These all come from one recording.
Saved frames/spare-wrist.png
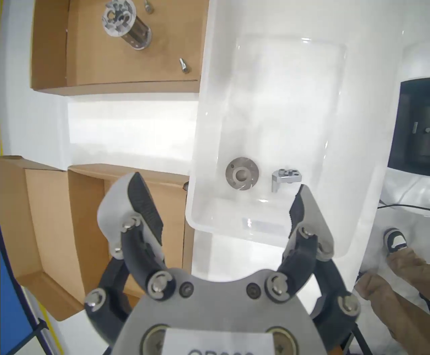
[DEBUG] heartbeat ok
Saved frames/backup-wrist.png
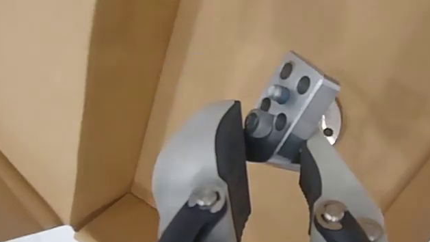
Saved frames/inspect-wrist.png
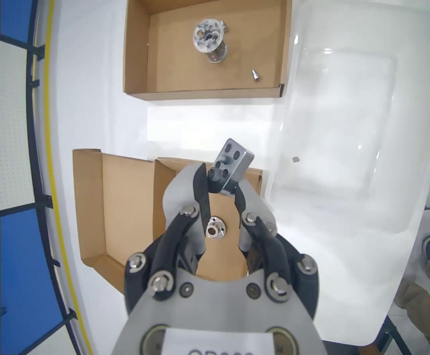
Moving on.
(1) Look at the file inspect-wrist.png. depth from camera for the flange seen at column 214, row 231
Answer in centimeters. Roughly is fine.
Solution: 38
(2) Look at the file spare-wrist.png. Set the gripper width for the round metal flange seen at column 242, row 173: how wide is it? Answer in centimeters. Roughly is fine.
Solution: 5
